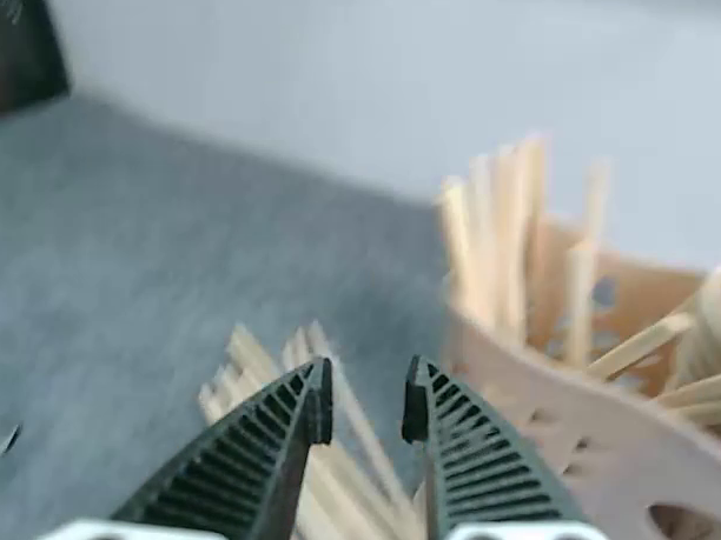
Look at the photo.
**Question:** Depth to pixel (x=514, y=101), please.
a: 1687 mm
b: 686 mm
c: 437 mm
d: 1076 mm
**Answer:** c

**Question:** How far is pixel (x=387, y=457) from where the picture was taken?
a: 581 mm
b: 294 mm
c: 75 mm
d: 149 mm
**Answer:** b

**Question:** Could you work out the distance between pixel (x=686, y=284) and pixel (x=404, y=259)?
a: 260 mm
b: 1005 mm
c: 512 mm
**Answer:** a

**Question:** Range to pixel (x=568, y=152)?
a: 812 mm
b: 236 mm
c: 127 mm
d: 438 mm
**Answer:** d

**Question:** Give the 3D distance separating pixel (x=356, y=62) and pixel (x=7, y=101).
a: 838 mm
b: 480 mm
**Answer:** b

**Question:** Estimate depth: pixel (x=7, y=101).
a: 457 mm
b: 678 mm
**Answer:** b

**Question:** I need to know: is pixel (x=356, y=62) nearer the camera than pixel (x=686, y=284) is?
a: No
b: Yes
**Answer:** a

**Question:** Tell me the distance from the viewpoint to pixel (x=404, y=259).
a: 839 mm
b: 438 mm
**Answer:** b

